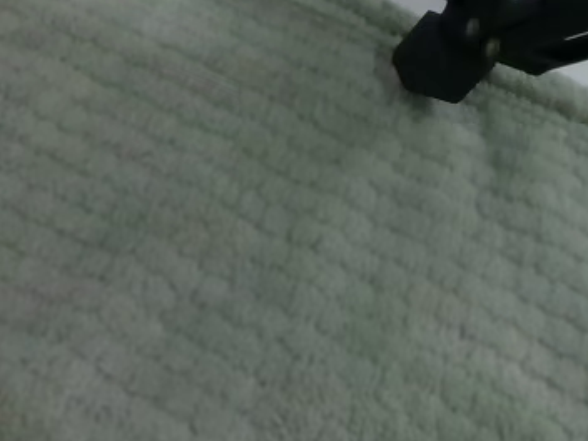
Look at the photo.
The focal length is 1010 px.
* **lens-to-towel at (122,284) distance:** 23.9 cm.
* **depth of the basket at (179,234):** Not in view.
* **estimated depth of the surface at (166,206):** 25.2 cm.
